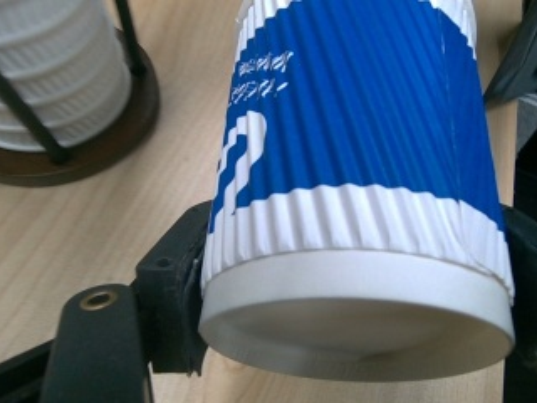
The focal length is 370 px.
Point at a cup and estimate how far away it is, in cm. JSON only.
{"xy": [359, 284], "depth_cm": 5.1}
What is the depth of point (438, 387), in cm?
17.0
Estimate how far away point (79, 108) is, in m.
0.162
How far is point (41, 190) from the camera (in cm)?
17.5
